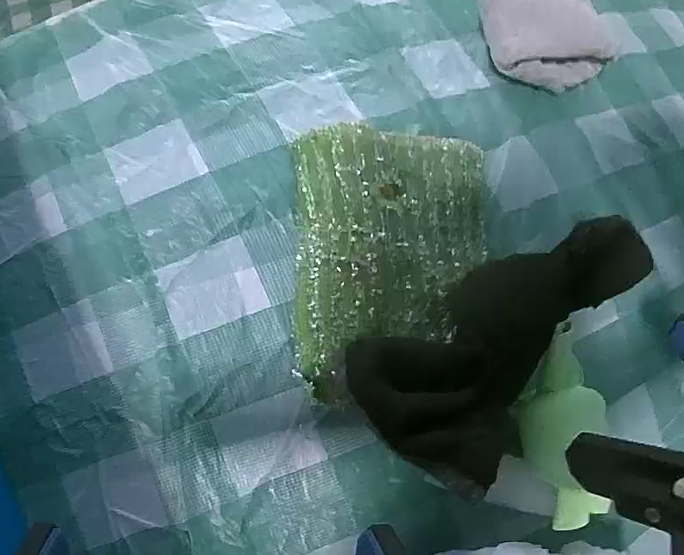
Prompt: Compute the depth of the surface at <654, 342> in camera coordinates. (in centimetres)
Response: Approximately 21.4 centimetres

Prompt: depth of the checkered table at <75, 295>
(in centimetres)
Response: Approximately 18.4 centimetres

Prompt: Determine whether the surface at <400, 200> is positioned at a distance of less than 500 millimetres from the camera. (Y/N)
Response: Y

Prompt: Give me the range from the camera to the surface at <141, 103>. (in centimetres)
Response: Approximately 21.1 centimetres

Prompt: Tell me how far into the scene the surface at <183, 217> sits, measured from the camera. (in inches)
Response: Approximately 7.8 inches

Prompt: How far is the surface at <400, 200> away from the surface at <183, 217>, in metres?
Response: Approximately 0.082 metres

